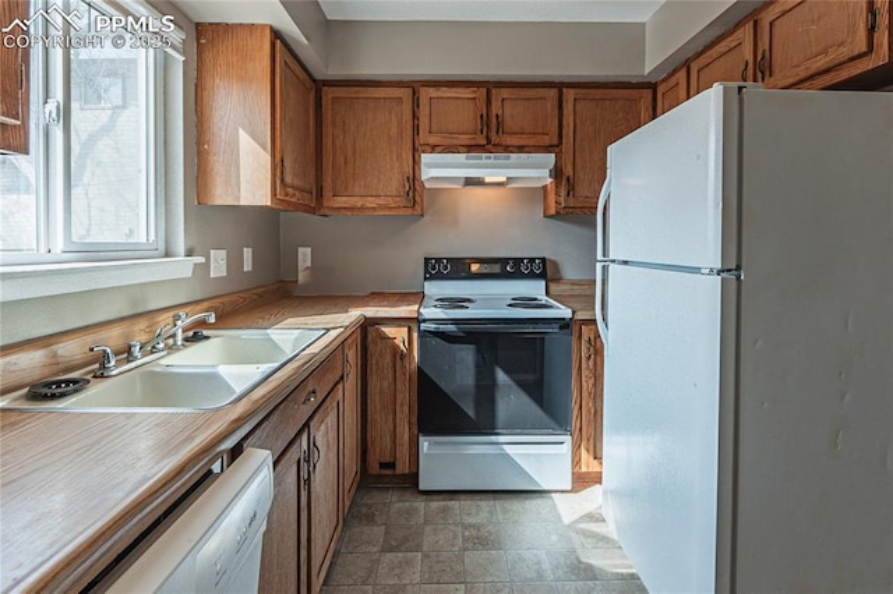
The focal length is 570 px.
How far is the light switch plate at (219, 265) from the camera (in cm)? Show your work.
Edges: (218, 249), (218, 277)
Actual size ≈ 11.6 cm
Size in the image = 277 − 249 = 28 px
Depth = focal length × actual size ÷ size in the image = 570 × 11.6 ÷ 28 = 236.1 cm
